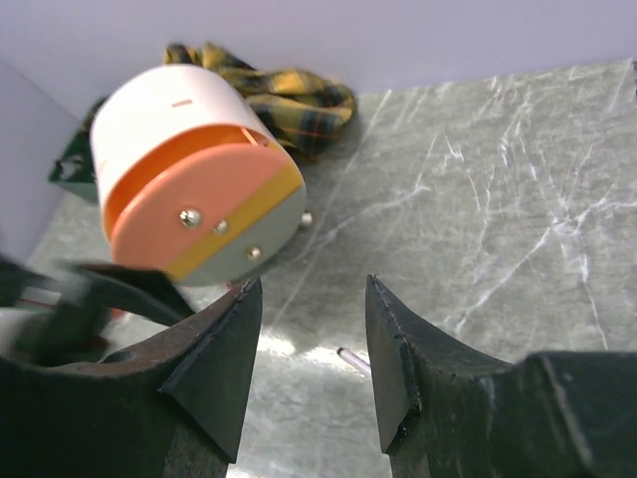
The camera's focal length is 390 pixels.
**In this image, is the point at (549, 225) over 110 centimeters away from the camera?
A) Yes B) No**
B) No

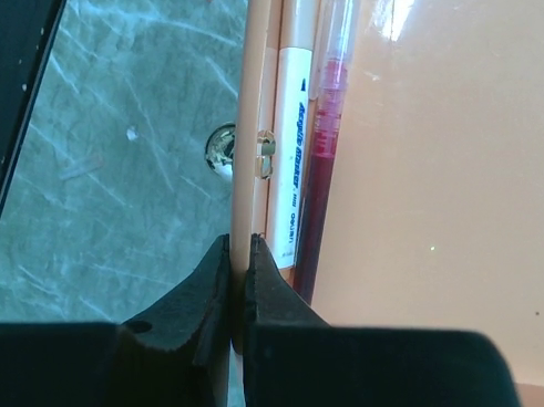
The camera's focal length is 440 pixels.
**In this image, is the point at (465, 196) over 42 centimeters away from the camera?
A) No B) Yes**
A) No

